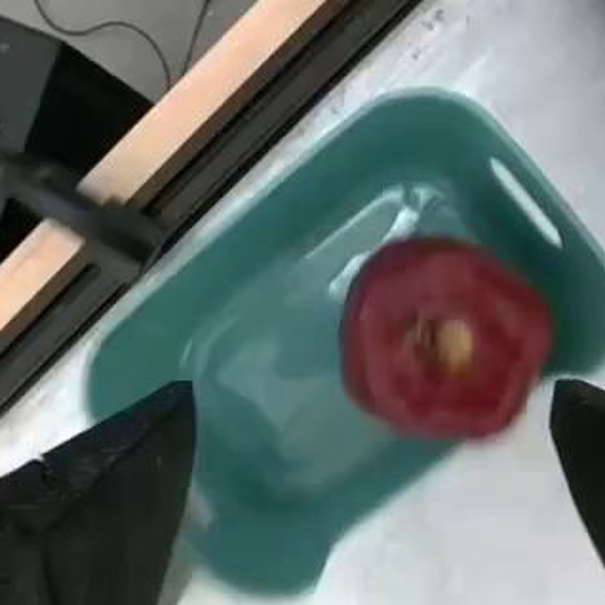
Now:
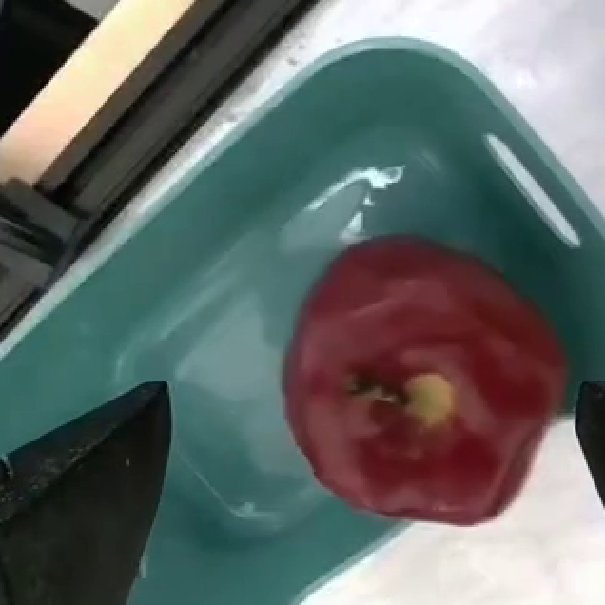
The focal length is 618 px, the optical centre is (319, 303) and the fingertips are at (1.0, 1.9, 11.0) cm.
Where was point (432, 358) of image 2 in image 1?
[458, 310]
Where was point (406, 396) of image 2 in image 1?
[438, 339]
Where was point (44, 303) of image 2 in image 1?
[135, 294]
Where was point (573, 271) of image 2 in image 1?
[559, 269]
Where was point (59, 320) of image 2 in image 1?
[153, 306]
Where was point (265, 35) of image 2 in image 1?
[316, 89]
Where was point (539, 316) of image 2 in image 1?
[533, 288]
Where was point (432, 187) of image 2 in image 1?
[447, 205]
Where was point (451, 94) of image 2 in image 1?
[466, 133]
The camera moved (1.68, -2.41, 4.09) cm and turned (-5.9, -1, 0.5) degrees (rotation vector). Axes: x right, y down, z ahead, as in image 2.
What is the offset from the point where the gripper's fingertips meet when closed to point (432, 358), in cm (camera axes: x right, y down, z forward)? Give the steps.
Same point in image 1: (458, 310)
Lens distortion: small
Corrected for the turn = (458, 310) rotated by (5.9, 1, -0.5) degrees = (470, 245)
Shift in y = 245 - 358 = -113 px
Pixels from centre = 245 - 303 = -58 px
Depth = (focal length × move down - pixels from centre × move ahead) / shift = (618 × (-2.41) - (-58) × 4.09) / (-113) = (-1489.38 - (-237.22)) / (-113) = -1252.16 / (-113) = 11.1 cm
Right of the camera = (x - centre x) × depth / focal length = (432 - 319) × 11.1 / 618 = 2.0 cm
Down from the camera = (y - centre y) × depth / focal length = (358 - 303) × 11.1 / 618 = 1.0 cm
From the fingertips = (right, down, depth) - fingertips = (2.0, 1.0, 11.1) - (1.0, 1.9, 11.0) = (1.0, -0.9, 0.1) cm
Between the fingers? yes
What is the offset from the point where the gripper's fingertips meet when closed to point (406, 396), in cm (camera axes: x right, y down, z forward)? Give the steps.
Same point in image 1: (438, 339)
Lens distortion: small
Corrected for the turn = (438, 339) rotated by (5.9, 1, -0.5) degrees = (449, 274)
Shift in y = 274 - 396 = -122 px
Pixels from centre = 274 - 303 = -29 px
Depth = (focal length × move down - pixels from centre × move ahead) / shift = (618 × (-2.41) - (-29) × 4.09) / (-122) = (-1489.38 - (-118.61)) / (-122) = -1370.77 / (-122) = 11.2 cm
Right of the camera = (x - centre x) × depth / focal length = (406 - 319) × 11.2 / 618 = 1.6 cm
Down from the camera = (y - centre y) × depth / focal length = (396 - 303) × 11.2 / 618 = 1.7 cm
From the fingertips = (right, down, depth) - fingertips = (1.6, 1.7, 11.2) - (1.0, 1.9, 11.0) = (0.6, -0.2, 0.2) cm
Between the fingers? yes
